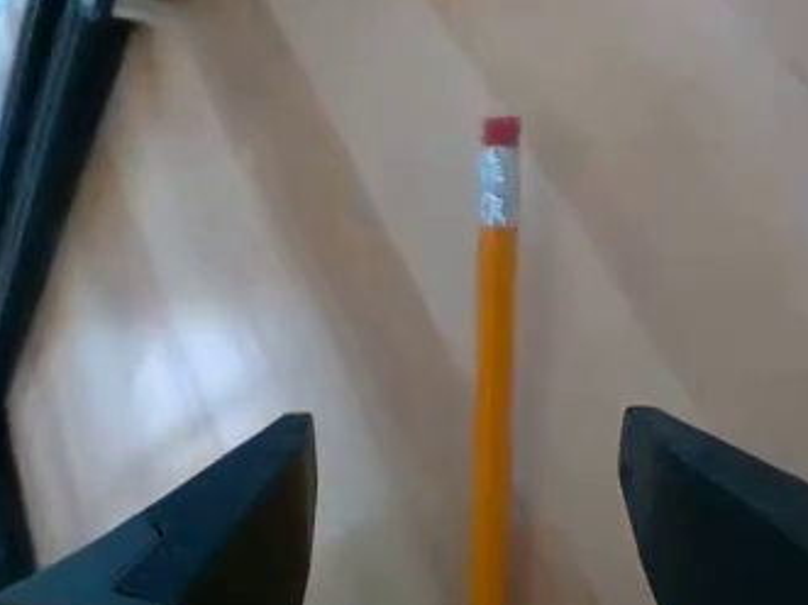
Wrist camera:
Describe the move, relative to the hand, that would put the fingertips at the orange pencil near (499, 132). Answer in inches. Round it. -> Right 0 inches, then up 1 inch, then forward 2 inches
